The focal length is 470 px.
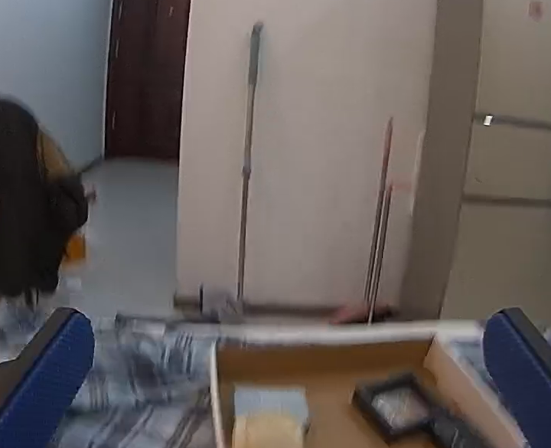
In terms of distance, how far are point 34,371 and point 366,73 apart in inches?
69.40

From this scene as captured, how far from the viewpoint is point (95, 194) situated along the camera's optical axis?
3.39m

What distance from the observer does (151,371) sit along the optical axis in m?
0.44

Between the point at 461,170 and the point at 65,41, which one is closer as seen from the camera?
the point at 461,170

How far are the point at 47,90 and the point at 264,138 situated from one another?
6.838 feet

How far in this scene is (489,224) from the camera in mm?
1379

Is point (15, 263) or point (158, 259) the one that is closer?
point (15, 263)

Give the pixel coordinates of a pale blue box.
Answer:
(272, 405)

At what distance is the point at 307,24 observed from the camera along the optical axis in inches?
64.60

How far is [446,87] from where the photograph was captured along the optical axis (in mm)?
1504

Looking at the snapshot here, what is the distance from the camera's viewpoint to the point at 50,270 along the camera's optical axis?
5.006 feet

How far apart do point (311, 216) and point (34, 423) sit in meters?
1.79

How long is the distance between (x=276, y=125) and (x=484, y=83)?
2.617ft

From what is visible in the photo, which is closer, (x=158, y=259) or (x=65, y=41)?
(x=158, y=259)

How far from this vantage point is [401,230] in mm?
1873

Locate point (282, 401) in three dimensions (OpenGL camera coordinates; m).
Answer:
(0.005, -0.159, -0.399)

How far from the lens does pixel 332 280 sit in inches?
76.72

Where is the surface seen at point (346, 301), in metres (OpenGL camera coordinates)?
(0.299, -0.332, -1.977)
